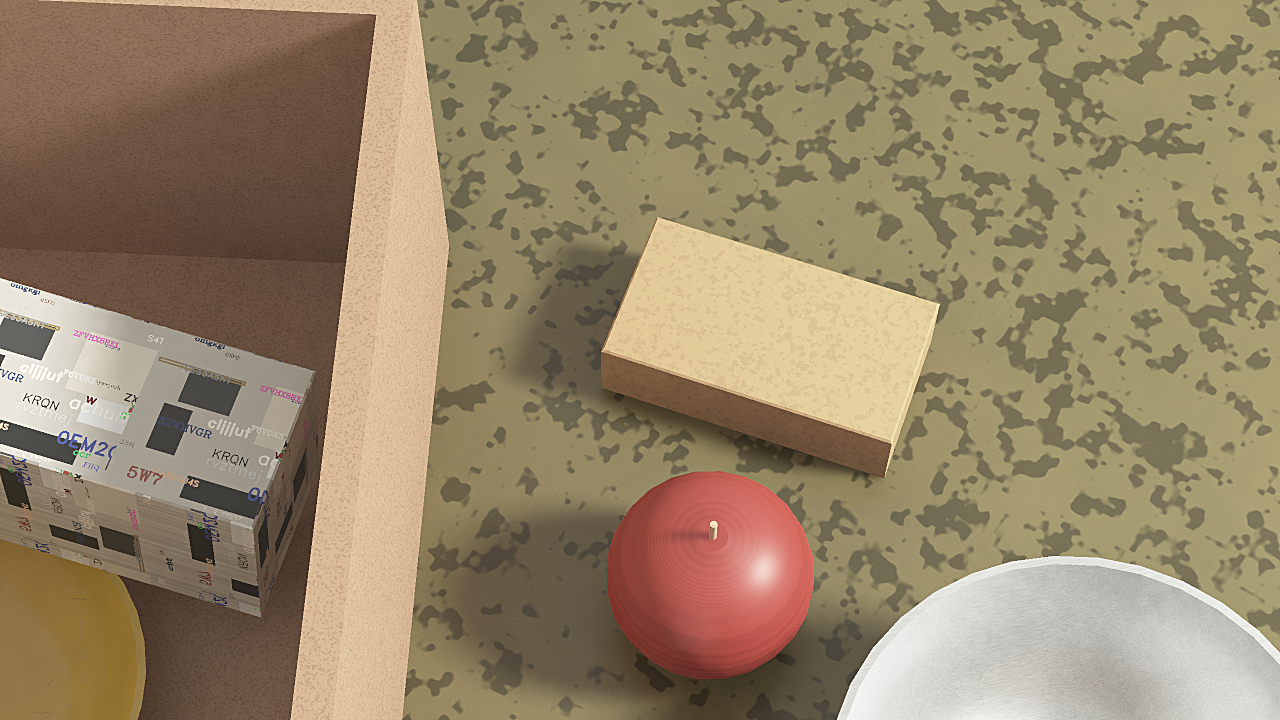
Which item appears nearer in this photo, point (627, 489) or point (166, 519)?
point (166, 519)

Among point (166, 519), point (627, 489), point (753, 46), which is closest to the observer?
point (166, 519)

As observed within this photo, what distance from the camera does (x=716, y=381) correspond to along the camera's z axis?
0.890 m

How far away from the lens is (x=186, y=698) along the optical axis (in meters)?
0.861

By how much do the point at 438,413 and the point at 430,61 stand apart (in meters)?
0.163

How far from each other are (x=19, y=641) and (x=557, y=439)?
0.691ft

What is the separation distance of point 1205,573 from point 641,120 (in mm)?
288

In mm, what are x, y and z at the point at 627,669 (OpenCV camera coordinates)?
(-5, 112, 870)

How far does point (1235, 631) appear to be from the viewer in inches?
31.98

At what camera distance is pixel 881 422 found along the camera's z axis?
882 mm

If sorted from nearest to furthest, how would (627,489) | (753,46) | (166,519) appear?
(166,519)
(627,489)
(753,46)

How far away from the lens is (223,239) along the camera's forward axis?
0.934 m

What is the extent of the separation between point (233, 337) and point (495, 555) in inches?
5.41

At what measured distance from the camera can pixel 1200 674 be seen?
833 millimetres

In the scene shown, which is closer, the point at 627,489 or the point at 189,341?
the point at 189,341

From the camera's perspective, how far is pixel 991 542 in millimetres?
894

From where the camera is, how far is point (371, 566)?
2.479 ft

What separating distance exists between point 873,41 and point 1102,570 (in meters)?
0.278

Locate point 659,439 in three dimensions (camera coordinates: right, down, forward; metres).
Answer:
(0.007, 0.030, 0.914)

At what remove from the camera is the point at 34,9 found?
80.4cm

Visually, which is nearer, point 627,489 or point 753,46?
point 627,489

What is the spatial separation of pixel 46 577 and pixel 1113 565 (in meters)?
0.379

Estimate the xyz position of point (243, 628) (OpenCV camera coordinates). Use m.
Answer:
(-0.144, 0.098, 0.874)
